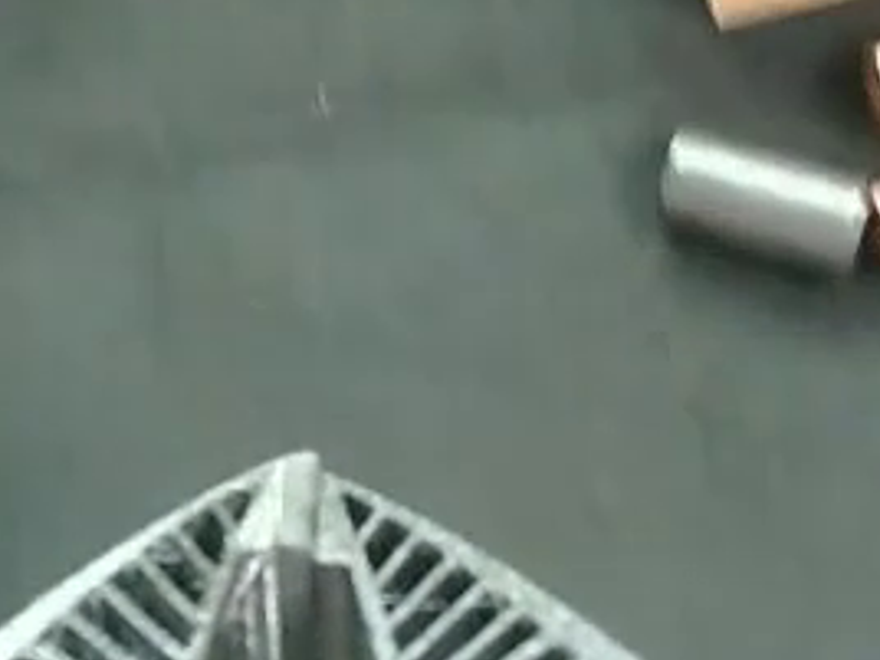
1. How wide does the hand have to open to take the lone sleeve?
0.018 m
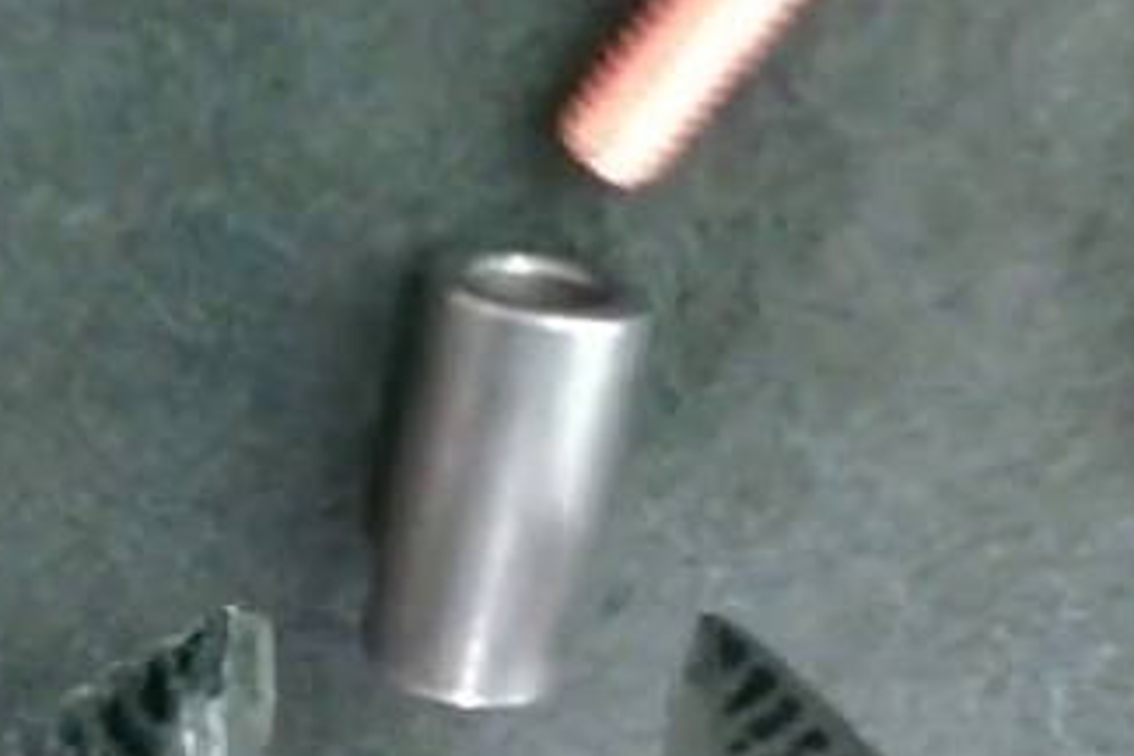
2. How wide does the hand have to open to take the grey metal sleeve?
0.018 m
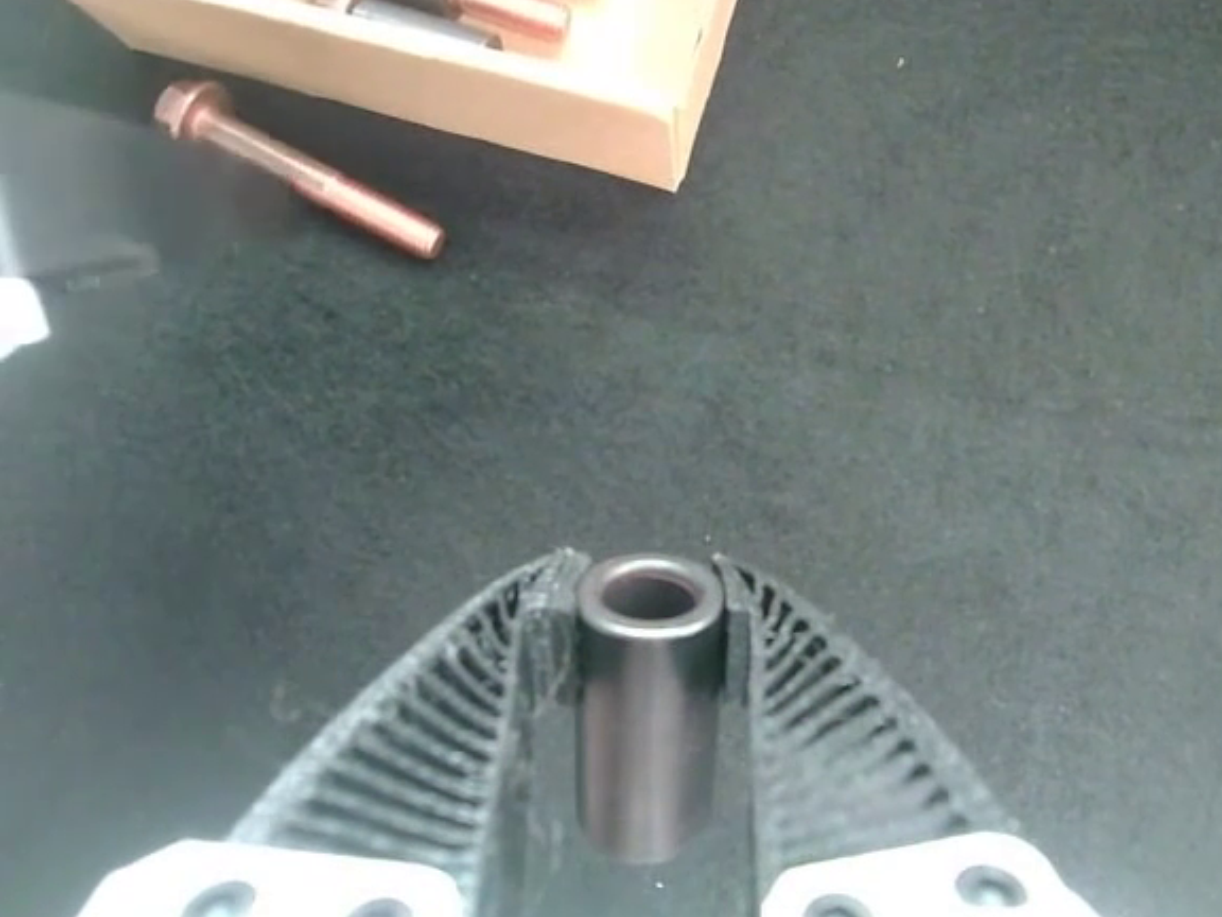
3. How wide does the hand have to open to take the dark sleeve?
0.019 m
